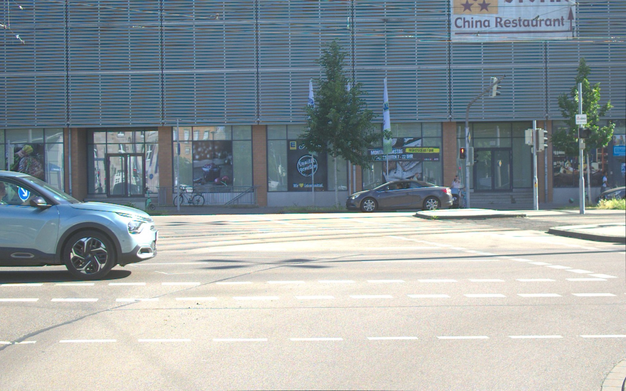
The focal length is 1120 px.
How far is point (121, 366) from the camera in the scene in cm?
887

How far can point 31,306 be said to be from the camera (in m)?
12.5

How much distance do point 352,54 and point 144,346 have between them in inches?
1775

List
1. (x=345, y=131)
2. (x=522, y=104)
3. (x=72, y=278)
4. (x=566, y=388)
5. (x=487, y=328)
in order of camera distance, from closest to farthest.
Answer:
(x=566, y=388), (x=487, y=328), (x=72, y=278), (x=345, y=131), (x=522, y=104)

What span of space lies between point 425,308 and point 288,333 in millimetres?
2446

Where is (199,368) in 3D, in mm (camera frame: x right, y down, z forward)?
(-893, 1411, 8953)

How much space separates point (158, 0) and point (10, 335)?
178ft

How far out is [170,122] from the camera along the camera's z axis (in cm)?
6283

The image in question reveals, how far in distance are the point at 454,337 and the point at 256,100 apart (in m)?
52.7

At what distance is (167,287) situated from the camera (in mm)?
14540

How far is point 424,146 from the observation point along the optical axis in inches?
2478

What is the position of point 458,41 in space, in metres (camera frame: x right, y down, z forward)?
(8.22, -8.29, 62.15)

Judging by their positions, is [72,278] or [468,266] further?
[468,266]

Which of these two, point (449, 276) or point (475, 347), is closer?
point (475, 347)

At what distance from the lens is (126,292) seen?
550 inches

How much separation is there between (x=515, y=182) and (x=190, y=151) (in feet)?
65.7

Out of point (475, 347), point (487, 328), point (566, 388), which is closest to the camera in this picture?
point (566, 388)

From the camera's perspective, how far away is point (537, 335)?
10667mm

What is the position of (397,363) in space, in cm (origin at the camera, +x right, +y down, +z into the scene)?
(71, 140, 915)

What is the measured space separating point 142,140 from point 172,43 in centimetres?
634

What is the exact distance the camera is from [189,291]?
14255 mm

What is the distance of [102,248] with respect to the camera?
602 inches

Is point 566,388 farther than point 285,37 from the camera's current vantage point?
No
